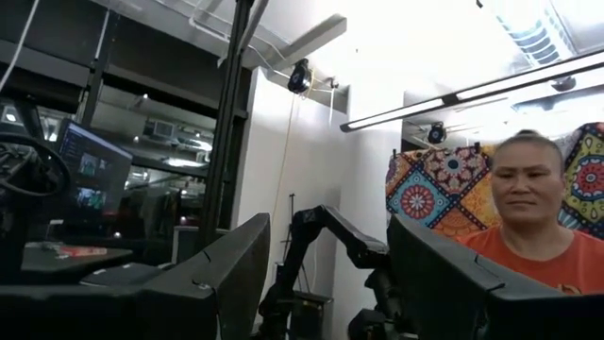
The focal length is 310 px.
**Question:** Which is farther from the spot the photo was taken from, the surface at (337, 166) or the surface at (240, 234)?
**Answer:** the surface at (337, 166)

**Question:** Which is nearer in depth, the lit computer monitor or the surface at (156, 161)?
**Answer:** the lit computer monitor

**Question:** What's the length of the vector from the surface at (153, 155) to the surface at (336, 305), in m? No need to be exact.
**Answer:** 2.7 metres

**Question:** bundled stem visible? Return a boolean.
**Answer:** false

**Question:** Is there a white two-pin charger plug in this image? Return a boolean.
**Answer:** false

